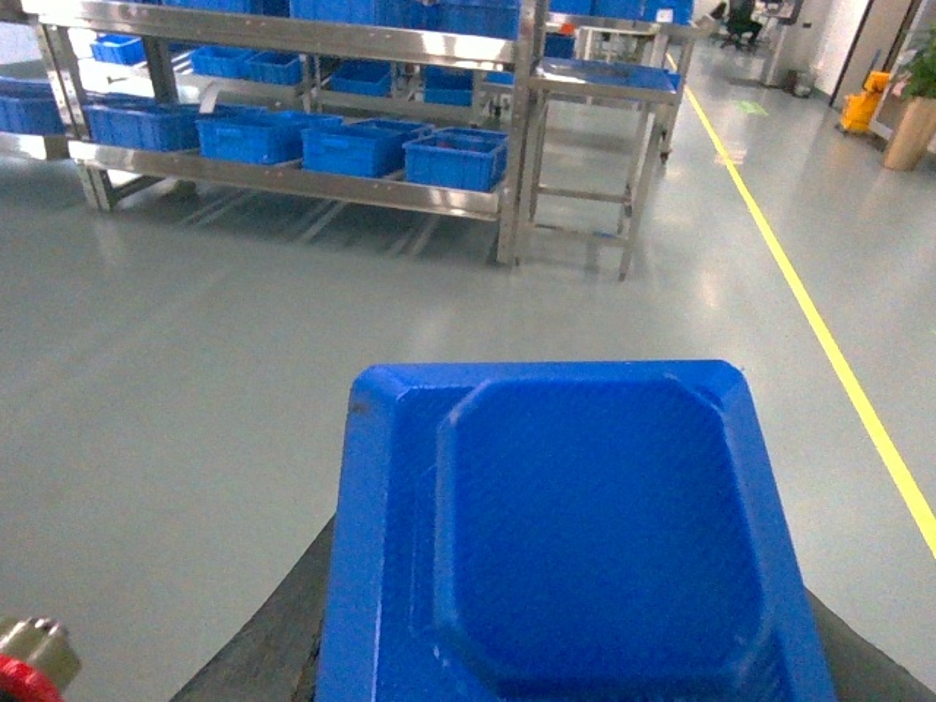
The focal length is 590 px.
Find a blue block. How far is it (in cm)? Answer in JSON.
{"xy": [560, 533], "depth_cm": 6.2}
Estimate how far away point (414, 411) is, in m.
0.065
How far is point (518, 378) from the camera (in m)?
0.066
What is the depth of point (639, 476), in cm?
6.5
